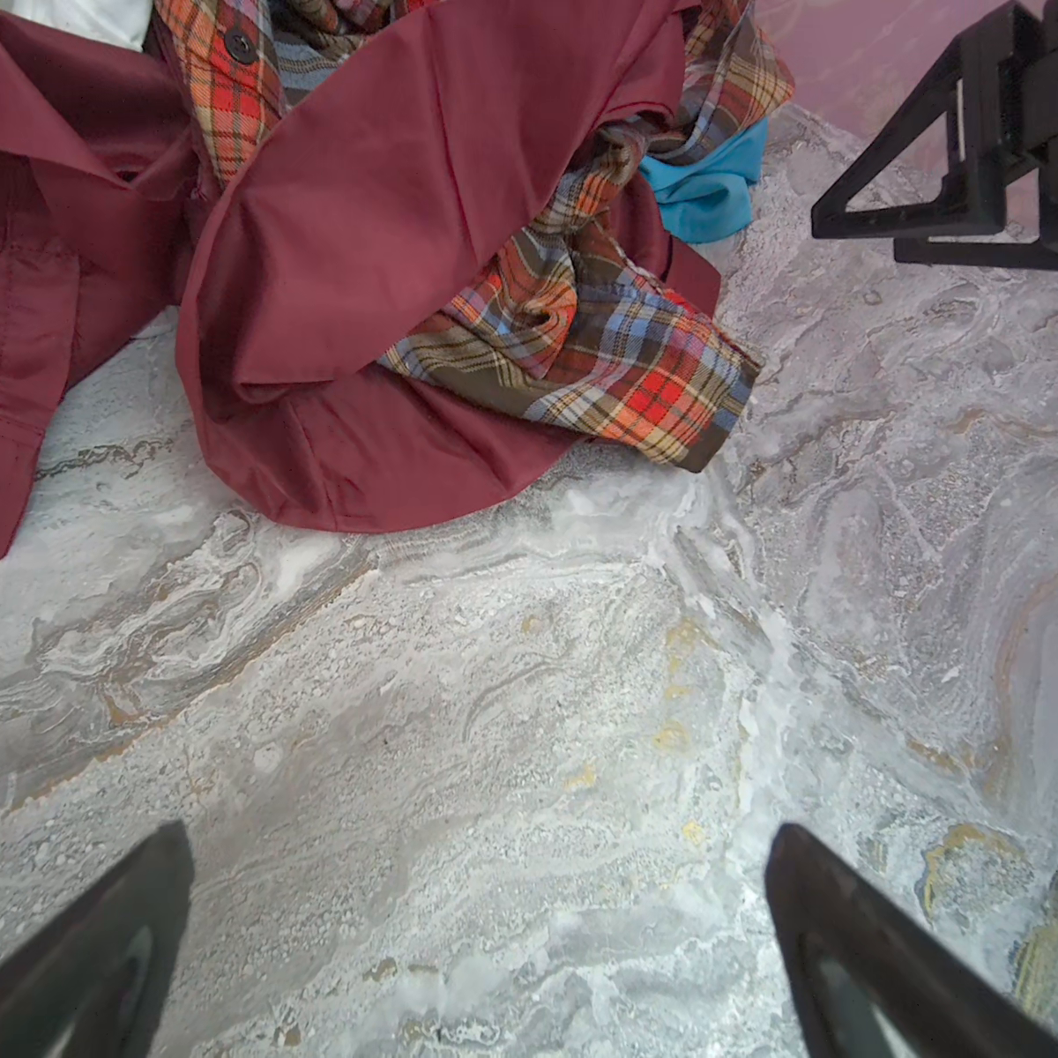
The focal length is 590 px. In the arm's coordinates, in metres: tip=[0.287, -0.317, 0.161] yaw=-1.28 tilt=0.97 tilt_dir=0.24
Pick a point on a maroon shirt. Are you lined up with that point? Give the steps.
Maroon shirt: pixel (11, 207)
Spot straight below the gripper: (443, 866)
Error right in the image ≈ -0.176 m
Error up in the image ≈ 0.212 m
Image right, in the arm's axes = (cos(yaw), sin(yaw)) = (cos(-1.28), sin(-1.28)) = (0.287, -0.958)
Image up, in the arm's axes = (-sin(yaw), cos(yaw)) = (0.958, 0.287)
Move = error right × image right + error up × image up = -0.176 × (0.287, -0.958) + 0.212 × (0.958, 0.287) = (0.153, 0.229) m
New position = tip + move = (0.287, -0.317) + (0.153, 0.229) = (0.440, -0.088) m
Distance to move = √(0.153² + 0.229²) = 0.275 m
Lined up (within 0.02 m)? 0.275 ≥ 0.02, so no
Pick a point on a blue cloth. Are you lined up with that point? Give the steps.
Blue cloth: pixel (699, 192)
Spot straight below the gripper: (443, 866)
Error right in the image ≈ 0.153 m
Error up in the image ≈ 0.346 m
Image right, in the arm's axes = (cos(yaw), sin(yaw)) = (cos(-1.28), sin(-1.28)) = (0.287, -0.958)
Image up, in the arm's axes = (-sin(yaw), cos(yaw)) = (0.958, 0.287)
Move = error right × image right + error up × image up = 0.153 × (0.287, -0.958) + 0.346 × (0.958, 0.287) = (0.375, -0.047) m
New position = tip + move = (0.287, -0.317) + (0.375, -0.047) = (0.662, -0.364) m
Distance to move = √(0.375² + (-0.047)²) = 0.378 m
Lined up (within 0.02 m)? 0.378 ≥ 0.02, so no
